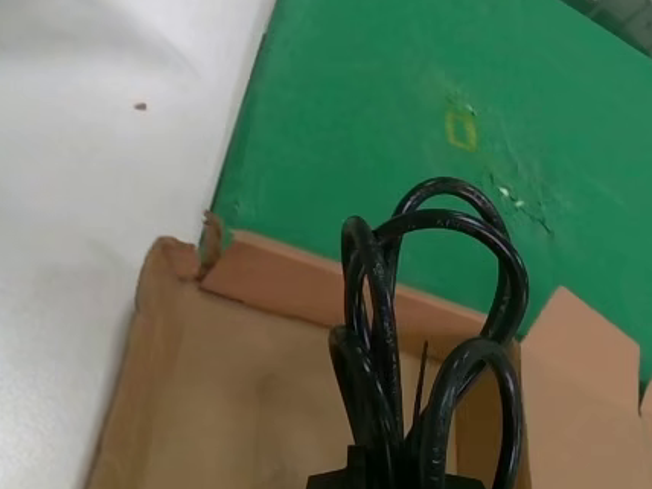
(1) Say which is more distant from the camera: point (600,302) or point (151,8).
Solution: point (600,302)
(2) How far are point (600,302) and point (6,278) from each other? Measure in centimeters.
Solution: 42.6
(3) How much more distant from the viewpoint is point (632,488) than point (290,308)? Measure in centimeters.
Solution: 6.3
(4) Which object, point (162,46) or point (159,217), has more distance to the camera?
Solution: point (162,46)
